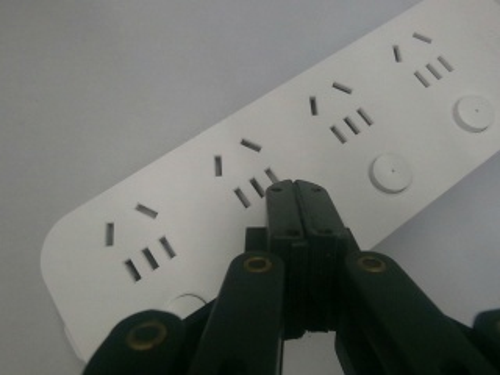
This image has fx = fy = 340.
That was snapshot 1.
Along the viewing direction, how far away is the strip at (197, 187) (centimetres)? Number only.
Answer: 11.7
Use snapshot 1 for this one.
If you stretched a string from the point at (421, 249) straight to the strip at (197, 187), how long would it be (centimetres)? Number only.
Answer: 9.8
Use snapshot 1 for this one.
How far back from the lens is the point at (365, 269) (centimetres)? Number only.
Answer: 6.5
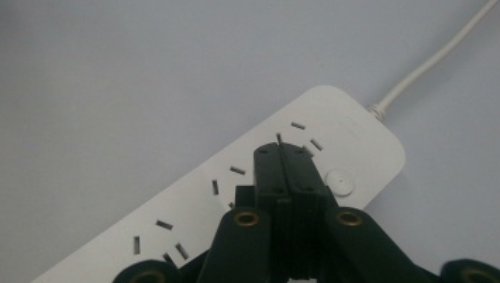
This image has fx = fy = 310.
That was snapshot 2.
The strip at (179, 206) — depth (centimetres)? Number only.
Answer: 13.8
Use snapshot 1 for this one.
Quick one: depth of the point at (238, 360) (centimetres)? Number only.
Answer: 4.7
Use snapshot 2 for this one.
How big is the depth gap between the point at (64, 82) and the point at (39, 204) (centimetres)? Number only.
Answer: 4.0
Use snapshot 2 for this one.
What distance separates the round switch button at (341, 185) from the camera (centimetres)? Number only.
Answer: 14.9
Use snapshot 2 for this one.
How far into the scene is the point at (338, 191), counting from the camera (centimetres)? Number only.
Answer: 14.7
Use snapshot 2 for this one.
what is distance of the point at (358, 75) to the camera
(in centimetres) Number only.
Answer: 22.9
